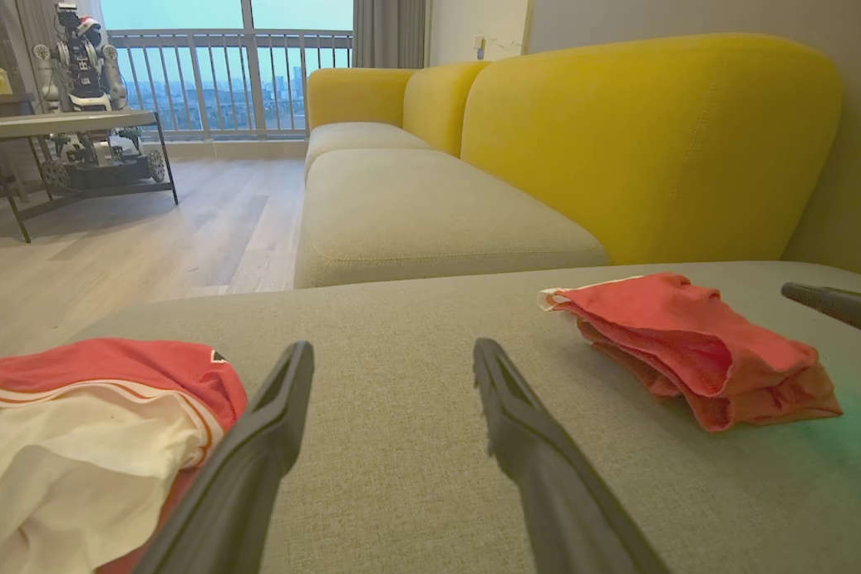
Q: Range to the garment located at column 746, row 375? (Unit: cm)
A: 23.2 cm, roughly.
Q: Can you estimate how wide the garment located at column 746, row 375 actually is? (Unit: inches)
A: About 3.0 in.
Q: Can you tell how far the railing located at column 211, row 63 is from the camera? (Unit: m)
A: That's 3.454 m.
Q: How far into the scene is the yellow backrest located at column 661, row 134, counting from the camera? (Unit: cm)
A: 66.1 cm, roughly.
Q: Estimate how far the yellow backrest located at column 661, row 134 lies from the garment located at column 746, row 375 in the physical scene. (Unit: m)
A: About 0.597 m, straight-line.
